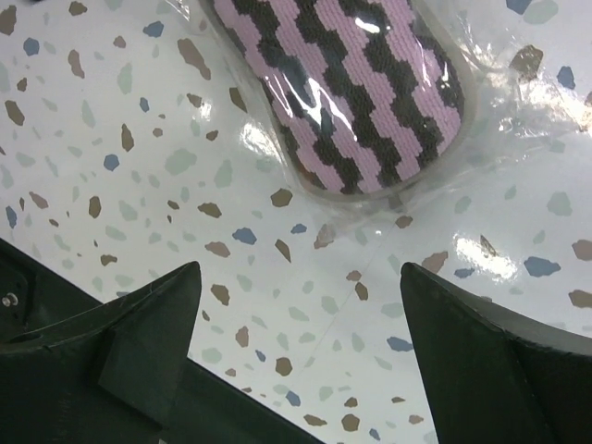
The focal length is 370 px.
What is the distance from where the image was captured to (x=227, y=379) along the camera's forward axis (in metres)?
0.317

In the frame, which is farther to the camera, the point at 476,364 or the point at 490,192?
the point at 490,192

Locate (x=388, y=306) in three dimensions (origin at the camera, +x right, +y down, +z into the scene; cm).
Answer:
(5.9, 5.4, 24.9)

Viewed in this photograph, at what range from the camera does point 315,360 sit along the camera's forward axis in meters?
0.282

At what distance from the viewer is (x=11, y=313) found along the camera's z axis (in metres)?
0.361

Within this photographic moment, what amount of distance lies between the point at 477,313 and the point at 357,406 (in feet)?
0.749

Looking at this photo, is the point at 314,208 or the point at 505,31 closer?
the point at 505,31

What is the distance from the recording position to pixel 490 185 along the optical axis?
0.677 ft

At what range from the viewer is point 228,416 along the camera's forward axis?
12.86 inches

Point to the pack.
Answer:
(356, 83)

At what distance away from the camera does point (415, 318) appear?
12.9 centimetres

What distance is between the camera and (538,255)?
0.211 metres

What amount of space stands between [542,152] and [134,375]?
21.4 centimetres

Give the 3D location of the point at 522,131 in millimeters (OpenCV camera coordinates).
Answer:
(117, -51, 193)

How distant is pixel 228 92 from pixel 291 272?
129 mm

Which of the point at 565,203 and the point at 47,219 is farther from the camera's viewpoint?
the point at 47,219

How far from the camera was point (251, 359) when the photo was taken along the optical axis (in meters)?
0.301

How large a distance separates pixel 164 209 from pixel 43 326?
0.682 feet
